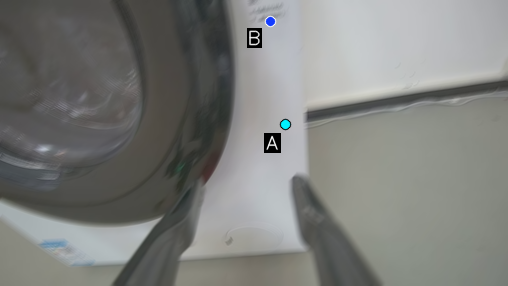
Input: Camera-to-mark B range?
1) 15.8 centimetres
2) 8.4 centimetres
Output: 1
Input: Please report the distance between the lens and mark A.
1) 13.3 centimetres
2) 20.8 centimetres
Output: 2
